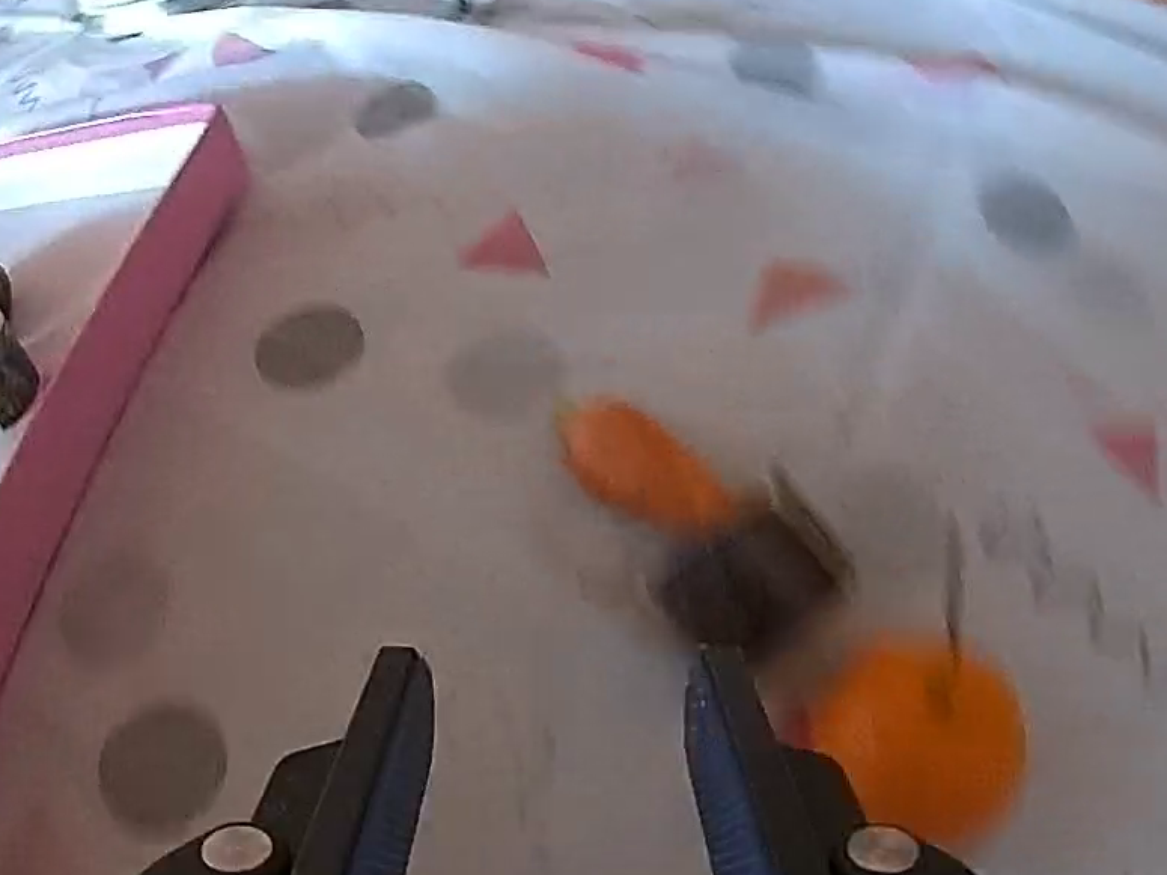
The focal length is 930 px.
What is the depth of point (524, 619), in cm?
19.3
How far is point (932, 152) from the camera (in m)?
0.27
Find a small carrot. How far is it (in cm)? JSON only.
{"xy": [646, 464], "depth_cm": 19.9}
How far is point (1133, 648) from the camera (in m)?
0.17
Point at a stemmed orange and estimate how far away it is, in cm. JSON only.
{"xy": [925, 740], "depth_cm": 13.8}
